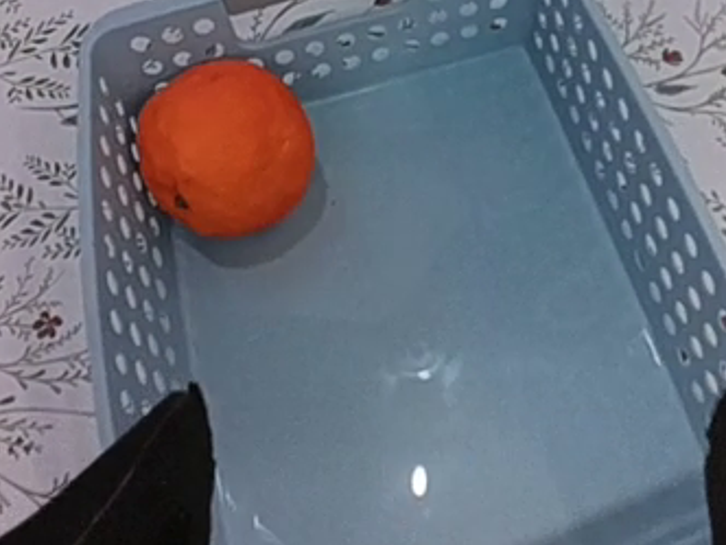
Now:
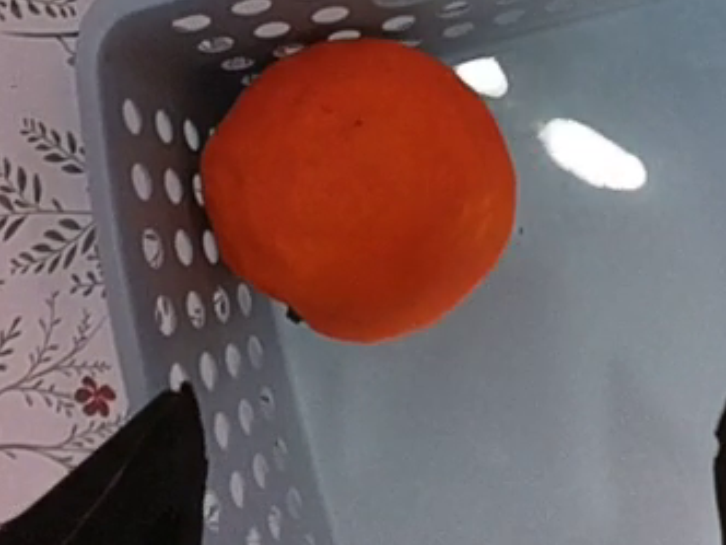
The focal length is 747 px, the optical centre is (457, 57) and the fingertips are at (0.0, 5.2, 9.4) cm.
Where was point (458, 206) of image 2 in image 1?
[278, 141]
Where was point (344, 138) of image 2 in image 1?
[214, 96]
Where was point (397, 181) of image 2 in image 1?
[244, 124]
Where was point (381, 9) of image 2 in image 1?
[242, 50]
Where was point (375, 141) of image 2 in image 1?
[230, 97]
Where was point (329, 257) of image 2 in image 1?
[204, 167]
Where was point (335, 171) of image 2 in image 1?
[209, 112]
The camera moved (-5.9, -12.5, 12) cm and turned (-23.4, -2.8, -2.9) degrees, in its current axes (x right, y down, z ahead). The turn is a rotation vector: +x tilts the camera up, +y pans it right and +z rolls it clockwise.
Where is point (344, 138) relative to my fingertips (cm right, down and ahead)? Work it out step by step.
Same point in image 1: (214, 96)
Lens distortion: small
Corrected for the turn = (214, 96) rotated by (23.4, 2.8, 2.9) degrees = (245, -232)
Shift in y = -232 - 138 = -370 px
Pixels from centre = -232 - 57 = -289 px
Depth = (focal length * move down - pixels from centre * move ahead) / shift = (747 * (-12.5) - (-289) * 12) / (-370) = (-9337.5 - (-3468)) / (-370) = -5869.5 / (-370) = 15.9 cm
Right of the camera = (x - centre x) * depth / focal length = (344 - 457) * 15.9 / 747 = -2.4 cm
Down from the camera = (y - centre y) * depth / focal length = (138 - 57) * 15.9 / 747 = 1.7 cm
Offset = (right, down, depth) - fingertips = (-2.4, 1.7, 15.9) - (0.0, 5.2, 9.4) = (-2.4, -3.5, 6.5) cm
Between the fingers? no
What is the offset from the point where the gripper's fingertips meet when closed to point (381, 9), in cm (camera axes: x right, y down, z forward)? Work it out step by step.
Same point in image 1: (242, 50)
Lens distortion: small
Corrected for the turn = (242, 50) rotated by (23.4, 2.8, 2.9) degrees = (272, -284)
Shift in y = -284 - 9 = -293 px
Pixels from centre = -284 - 57 = -341 px
Depth = (focal length * move down - pixels from centre * move ahead) / shift = (747 * (-12.5) - (-341) * 12) / (-293) = (-9337.5 - (-4092)) / (-293) = -5245.5 / (-293) = 17.9 cm
Right of the camera = (x - centre x) * depth / focal length = (381 - 457) * 17.9 / 747 = -1.8 cm
Down from the camera = (y - centre y) * depth / focal length = (9 - 57) * 17.9 / 747 = -1.2 cm
Offset = (right, down, depth) - fingertips = (-1.8, -1.2, 17.9) - (0.0, 5.2, 9.4) = (-1.8, -6.4, 8.5) cm
Between the fingers? no
